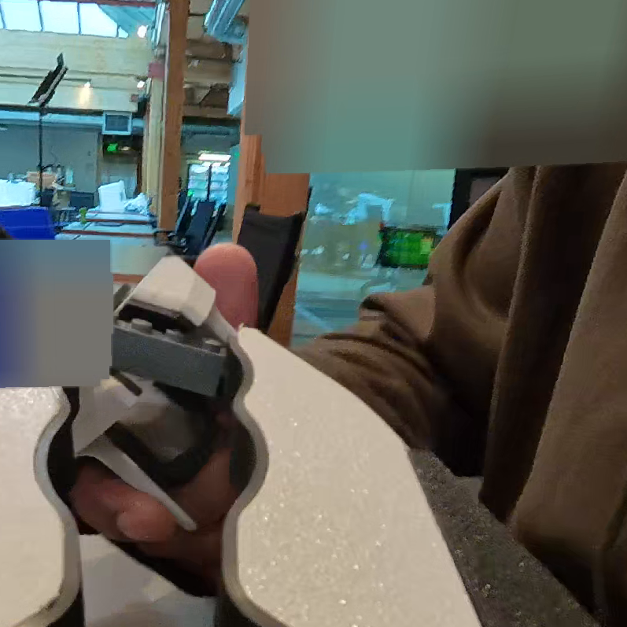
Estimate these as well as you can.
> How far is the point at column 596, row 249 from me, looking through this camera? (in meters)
Approximately 0.327 meters.
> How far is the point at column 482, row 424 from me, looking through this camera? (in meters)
Approximately 0.420 meters.
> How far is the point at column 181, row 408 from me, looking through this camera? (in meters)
Approximately 0.211 meters.
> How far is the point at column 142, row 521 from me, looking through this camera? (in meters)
Approximately 0.168 meters.
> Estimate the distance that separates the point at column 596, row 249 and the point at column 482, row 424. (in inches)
My estimate is 5.3 inches.
